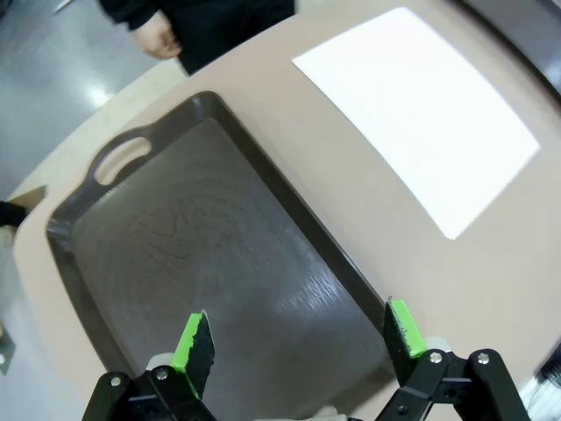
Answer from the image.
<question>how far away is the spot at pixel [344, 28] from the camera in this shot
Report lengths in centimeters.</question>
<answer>39.2cm</answer>
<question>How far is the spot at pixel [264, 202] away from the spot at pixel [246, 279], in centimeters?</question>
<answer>8.4cm</answer>
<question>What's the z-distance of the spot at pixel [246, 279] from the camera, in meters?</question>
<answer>0.323m</answer>
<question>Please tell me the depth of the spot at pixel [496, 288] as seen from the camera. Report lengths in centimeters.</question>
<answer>30.0cm</answer>
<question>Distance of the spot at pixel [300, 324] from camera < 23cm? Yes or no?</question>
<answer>no</answer>
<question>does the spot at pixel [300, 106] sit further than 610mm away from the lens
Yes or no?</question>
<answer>no</answer>
